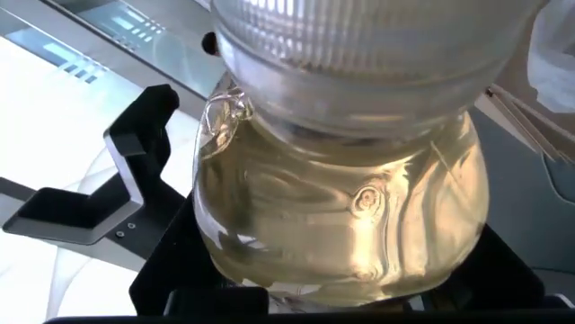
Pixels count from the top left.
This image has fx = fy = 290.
The z-distance from the camera to the spot at pixel (513, 186) is 118.5 cm.
In this image, the depth of the spot at pixel (561, 107) is roughly 46.6 cm.
From where the picture was taken, the spot at pixel (523, 88) is about 57.8 cm away.
Relative to the camera, the spot at pixel (505, 201) sits at a depth of 118.4 cm.
From the lens, the spot at pixel (560, 243) is about 97.6 cm away.
The picture puts the spot at pixel (85, 214) at a depth of 29.1 cm.
